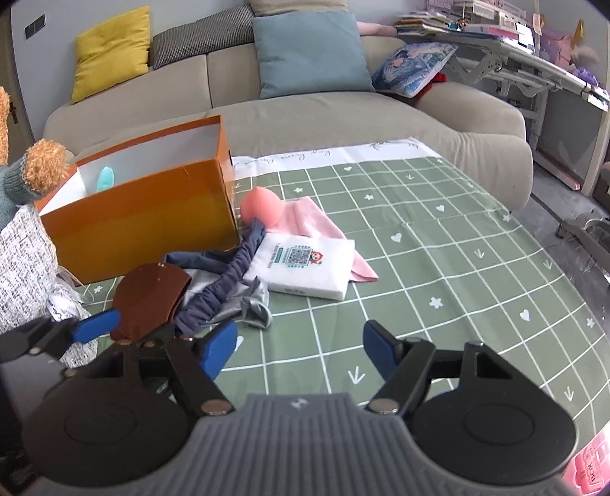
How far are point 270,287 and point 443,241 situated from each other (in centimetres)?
20.4

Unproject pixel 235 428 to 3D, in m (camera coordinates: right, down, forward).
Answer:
(-0.014, 0.037, 0.053)

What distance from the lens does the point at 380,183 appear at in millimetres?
412

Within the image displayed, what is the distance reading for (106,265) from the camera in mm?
288

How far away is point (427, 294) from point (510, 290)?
0.331ft

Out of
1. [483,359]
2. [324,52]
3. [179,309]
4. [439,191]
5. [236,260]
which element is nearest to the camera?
[483,359]

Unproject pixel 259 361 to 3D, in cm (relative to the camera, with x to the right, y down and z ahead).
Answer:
(-3.3, 8.3, 21.8)

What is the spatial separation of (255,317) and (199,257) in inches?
3.38

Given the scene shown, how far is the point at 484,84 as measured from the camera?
113.3cm

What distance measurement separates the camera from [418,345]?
0.091 m

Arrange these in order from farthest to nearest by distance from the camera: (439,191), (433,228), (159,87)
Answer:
(159,87) → (439,191) → (433,228)

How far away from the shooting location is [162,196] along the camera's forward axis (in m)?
0.256

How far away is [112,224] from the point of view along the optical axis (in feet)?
0.844

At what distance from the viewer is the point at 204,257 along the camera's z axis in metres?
0.273

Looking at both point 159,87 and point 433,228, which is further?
point 159,87

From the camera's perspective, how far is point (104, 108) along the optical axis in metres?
0.919

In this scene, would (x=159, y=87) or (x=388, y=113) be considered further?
(x=159, y=87)

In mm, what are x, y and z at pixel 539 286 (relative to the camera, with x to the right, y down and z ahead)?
(267, 33, 236)

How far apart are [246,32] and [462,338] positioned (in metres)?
1.295

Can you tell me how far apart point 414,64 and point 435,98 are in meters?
0.157

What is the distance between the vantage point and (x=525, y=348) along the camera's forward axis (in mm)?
190

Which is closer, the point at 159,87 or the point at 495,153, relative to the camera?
the point at 495,153

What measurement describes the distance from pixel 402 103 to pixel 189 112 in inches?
32.55
